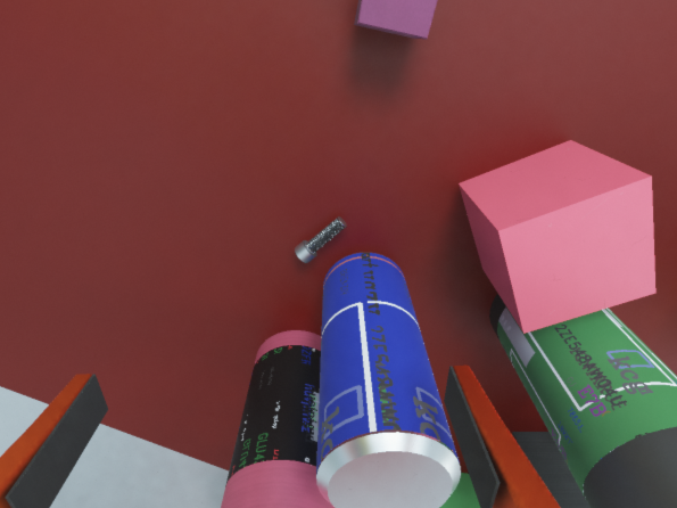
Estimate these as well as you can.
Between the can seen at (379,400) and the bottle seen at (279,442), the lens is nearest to the can.
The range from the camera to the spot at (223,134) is 212 mm.
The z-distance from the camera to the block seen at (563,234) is 174 mm.
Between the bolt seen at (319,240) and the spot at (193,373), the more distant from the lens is the spot at (193,373).
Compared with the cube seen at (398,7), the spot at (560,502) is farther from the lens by 123 mm.
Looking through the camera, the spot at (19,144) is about 213 mm away.
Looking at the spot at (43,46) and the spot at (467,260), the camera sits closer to the spot at (43,46).
